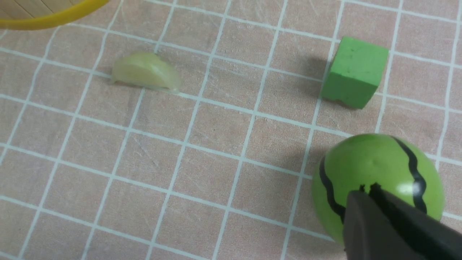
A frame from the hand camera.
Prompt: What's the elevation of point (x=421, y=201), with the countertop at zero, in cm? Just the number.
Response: 7.4

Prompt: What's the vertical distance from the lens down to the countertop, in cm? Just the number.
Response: 25.6

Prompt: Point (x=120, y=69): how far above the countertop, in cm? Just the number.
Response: 1.9

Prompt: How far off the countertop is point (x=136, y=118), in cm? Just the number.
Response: 0.0

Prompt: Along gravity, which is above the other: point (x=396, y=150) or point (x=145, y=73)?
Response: point (x=396, y=150)

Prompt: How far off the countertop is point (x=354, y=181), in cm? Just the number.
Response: 7.1

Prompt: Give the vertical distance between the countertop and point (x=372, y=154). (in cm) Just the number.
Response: 7.0

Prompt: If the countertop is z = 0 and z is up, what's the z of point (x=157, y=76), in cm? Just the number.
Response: 1.7

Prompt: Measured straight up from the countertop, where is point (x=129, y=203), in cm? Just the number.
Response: 0.0

